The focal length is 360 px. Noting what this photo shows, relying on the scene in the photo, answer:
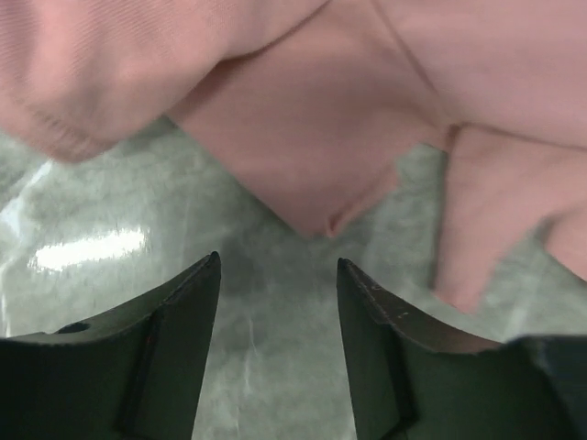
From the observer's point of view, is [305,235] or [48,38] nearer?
[48,38]

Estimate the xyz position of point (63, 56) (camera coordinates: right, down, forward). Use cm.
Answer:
(-5.1, -3.7, 8.0)

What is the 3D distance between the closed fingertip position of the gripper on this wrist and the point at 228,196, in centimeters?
3.6

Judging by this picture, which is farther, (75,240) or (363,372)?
(75,240)

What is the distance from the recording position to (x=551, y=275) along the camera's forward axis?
20.7cm

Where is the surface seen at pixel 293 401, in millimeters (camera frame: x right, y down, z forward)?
(0, 97, 193)

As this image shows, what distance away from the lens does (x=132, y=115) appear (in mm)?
93

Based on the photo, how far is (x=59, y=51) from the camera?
7.9 cm

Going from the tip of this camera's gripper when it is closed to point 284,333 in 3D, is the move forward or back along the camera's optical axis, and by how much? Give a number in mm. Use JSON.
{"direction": "forward", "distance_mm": 29}

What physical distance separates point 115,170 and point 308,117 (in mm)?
79

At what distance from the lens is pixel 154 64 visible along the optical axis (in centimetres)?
8.8

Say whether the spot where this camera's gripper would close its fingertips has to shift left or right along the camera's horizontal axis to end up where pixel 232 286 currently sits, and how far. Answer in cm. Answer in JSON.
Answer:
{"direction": "left", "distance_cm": 2.2}

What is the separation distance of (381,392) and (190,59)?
9.1 cm

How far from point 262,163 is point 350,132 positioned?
0.039 meters

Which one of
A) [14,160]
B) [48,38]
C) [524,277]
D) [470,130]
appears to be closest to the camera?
[48,38]

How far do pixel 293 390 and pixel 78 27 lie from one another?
0.591ft

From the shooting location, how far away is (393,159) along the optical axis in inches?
6.31

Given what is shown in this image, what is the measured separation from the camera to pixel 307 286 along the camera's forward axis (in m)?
0.174

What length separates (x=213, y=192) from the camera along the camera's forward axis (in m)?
0.150

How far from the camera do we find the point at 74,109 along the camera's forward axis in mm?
84

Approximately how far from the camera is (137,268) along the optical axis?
153mm

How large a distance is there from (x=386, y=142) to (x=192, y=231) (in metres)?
0.092

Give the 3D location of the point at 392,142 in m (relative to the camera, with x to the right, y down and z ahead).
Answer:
(0.044, -0.035, 0.156)

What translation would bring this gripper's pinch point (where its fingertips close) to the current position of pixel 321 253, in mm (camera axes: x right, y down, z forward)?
(20, -3, 21)

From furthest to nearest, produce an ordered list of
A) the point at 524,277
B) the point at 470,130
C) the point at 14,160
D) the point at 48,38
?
the point at 524,277 > the point at 470,130 > the point at 14,160 > the point at 48,38

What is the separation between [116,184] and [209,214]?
3.8cm
